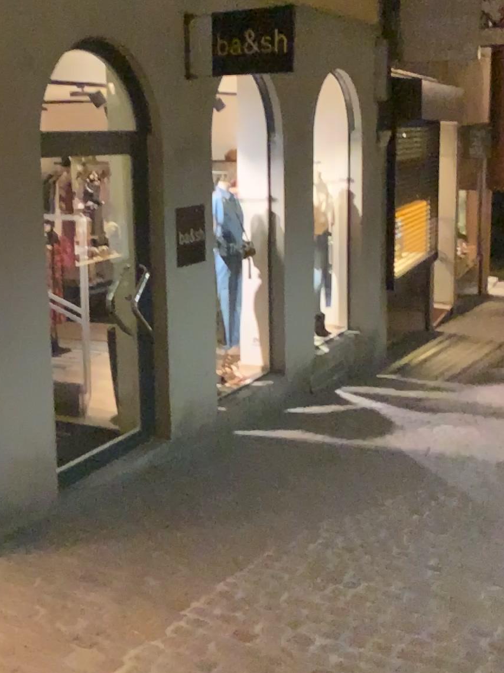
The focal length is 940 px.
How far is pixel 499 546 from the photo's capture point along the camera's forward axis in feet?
15.9

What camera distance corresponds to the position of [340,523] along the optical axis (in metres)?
5.03

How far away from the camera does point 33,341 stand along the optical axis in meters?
4.86

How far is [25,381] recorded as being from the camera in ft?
15.9

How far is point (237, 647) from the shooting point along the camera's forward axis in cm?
364

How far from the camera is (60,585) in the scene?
412 cm

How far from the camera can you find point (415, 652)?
12.1 feet

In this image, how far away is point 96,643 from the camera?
3609mm
